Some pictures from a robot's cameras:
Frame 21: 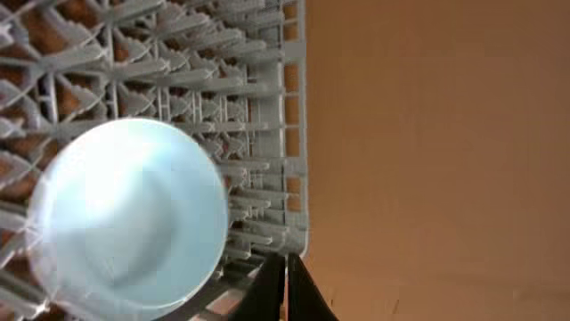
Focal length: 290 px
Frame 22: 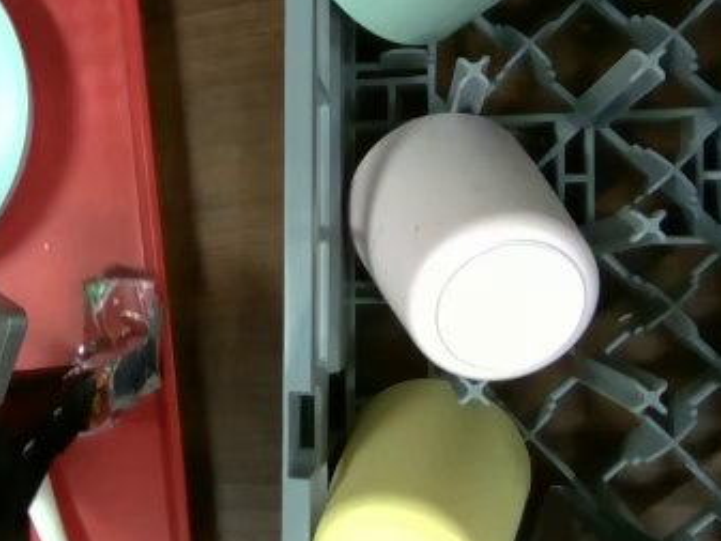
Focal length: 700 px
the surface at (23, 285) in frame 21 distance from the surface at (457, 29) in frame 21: 55.8 cm
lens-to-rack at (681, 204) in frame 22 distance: 30.5 cm
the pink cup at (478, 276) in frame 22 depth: 20.3 cm
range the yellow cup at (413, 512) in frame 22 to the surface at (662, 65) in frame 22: 21.0 cm
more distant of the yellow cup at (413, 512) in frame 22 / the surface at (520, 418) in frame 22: the surface at (520, 418) in frame 22
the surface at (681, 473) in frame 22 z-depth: 31.6 cm
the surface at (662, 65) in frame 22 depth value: 30.6 cm
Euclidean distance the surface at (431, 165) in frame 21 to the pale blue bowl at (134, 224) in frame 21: 41.9 cm
